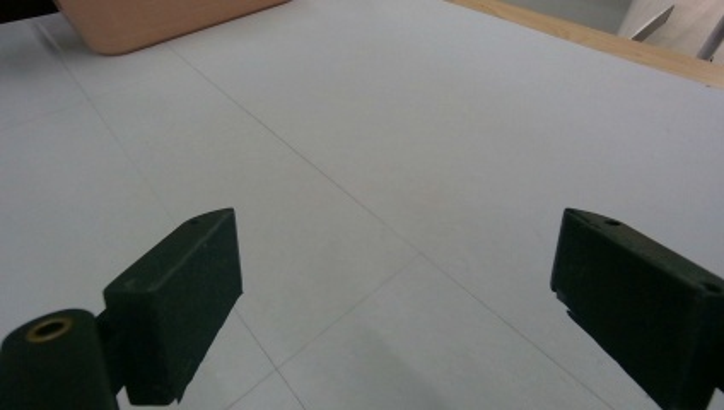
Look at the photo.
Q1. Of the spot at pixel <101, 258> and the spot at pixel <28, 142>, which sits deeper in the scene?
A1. the spot at pixel <28, 142>

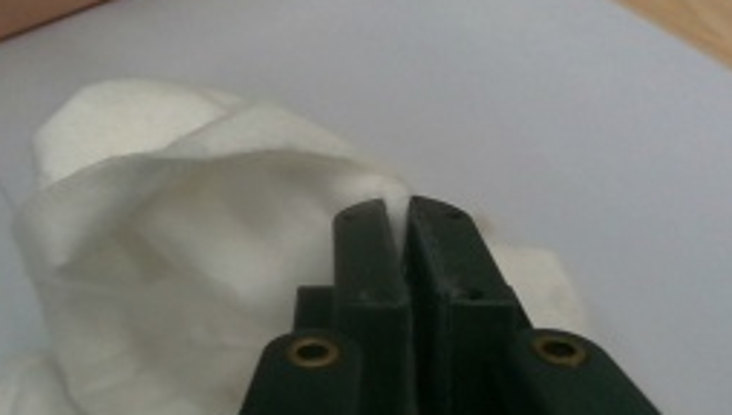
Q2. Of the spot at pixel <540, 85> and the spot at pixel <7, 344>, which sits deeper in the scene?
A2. the spot at pixel <540, 85>

